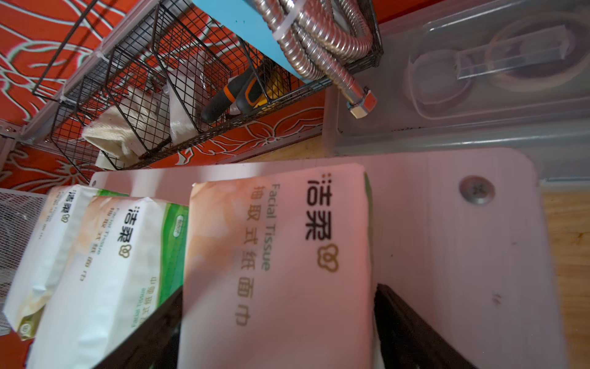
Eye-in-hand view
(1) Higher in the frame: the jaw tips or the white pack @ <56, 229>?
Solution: The white pack @ <56, 229> is higher in the frame.
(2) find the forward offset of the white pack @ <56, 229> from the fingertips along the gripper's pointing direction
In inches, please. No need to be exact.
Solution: 4 inches or so.
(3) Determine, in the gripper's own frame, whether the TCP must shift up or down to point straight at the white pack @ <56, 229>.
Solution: It's down.
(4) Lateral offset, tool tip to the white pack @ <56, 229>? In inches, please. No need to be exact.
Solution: About 9 inches to the left.
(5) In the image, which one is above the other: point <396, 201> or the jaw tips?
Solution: In the image, point <396, 201> is above the jaw tips.
